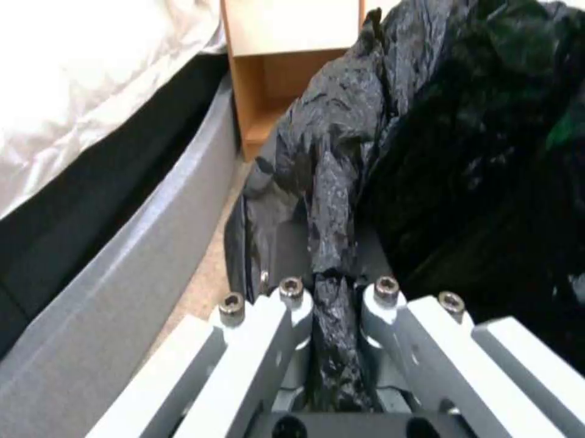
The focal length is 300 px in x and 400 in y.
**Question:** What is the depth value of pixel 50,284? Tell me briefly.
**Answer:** About 44.6 cm from the camera.

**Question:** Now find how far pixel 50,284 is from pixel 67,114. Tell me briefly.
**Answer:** It comes to 19.7 cm.

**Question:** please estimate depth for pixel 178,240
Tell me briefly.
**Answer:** Its depth is about 65.8 cm.

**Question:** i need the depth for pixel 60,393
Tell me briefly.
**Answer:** Close to 44.1 cm.

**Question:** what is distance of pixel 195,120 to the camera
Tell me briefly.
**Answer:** The camera is 80.2 cm from pixel 195,120.

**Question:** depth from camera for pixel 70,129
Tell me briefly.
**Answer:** 42.1 cm from the camera.

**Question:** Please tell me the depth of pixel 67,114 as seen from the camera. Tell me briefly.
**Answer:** 40.7 cm from the camera.

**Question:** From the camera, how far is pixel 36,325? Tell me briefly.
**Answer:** I'd say 42.6 cm.

